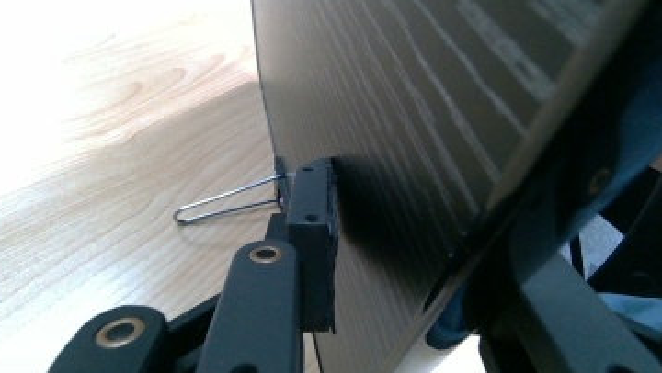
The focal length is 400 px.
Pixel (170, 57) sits 34.8 centimeters from the camera.
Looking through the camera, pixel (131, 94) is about 30.3 centimeters away.
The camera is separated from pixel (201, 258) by 23.8 centimeters.
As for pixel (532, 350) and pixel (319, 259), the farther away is pixel (319, 259).
